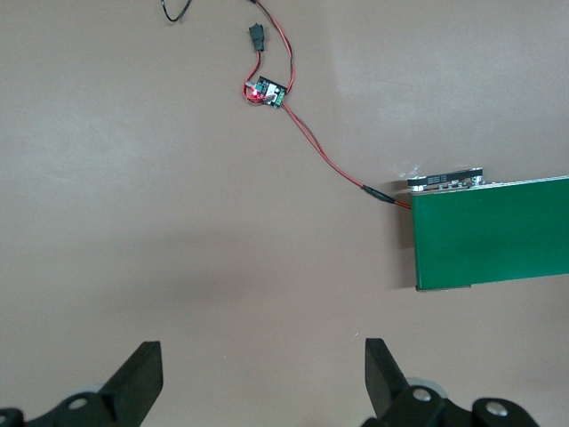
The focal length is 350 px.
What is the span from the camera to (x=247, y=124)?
0.570 m

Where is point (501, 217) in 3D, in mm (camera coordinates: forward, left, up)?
(510, -320, 0)

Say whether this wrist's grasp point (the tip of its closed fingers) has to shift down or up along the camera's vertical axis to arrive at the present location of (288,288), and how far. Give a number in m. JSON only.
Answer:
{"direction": "down", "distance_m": 0.065}

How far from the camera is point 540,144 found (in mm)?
558

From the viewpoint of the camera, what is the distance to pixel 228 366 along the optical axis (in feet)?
2.121

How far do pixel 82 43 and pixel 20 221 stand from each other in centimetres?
33.1

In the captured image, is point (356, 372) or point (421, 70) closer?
point (421, 70)

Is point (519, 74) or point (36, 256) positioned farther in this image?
point (36, 256)

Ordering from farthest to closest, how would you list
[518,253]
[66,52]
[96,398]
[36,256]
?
[36,256], [66,52], [518,253], [96,398]

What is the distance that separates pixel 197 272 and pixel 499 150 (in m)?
0.553

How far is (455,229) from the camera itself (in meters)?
0.518

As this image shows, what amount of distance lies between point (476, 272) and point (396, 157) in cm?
21.9

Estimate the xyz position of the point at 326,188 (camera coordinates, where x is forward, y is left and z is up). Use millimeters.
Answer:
(583, -67, 49)

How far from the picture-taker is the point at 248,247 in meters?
0.606

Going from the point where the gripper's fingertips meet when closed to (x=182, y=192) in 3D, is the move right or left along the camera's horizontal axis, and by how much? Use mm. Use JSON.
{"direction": "left", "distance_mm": 170}

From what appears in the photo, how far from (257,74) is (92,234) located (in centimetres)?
40.2

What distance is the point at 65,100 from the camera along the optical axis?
1.882 ft

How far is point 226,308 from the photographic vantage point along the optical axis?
0.627 meters

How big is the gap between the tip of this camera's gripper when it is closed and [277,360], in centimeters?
51.9

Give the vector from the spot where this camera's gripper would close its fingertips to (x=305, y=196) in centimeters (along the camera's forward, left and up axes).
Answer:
(42.2, -4.1, 9.8)

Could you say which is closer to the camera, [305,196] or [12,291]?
[305,196]

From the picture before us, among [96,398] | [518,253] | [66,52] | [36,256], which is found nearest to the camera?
[96,398]

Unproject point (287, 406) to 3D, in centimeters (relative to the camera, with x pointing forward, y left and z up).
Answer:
(65.7, -0.1, -36.4)

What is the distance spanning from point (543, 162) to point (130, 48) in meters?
0.703

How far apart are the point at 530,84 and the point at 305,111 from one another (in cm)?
36.0

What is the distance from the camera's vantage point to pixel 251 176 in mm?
584

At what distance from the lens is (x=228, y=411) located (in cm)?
66.3
